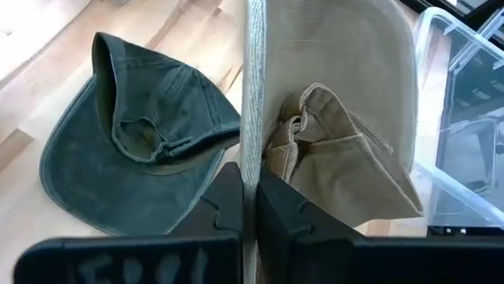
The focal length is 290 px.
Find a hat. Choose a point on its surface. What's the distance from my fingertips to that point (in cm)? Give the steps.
Where the fingertips would meet: pixel (249, 177), depth ≈ 11.0 cm
Hat: pixel (146, 130), depth ≈ 35.1 cm
Forward = object depth - fingertip depth = 35.1 - 11.0 = 24.1 cm
Right of the fingertips ≈ -10.4 cm
Down from the fingertips ≈ -1.6 cm
Total distance = √(forward² + right² + down²) = √(24.1² + (-10.4)² + (-1.6)²) = 26.3 cm
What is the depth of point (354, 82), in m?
0.174
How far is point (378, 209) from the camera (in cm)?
15.2
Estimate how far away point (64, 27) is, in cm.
38.0
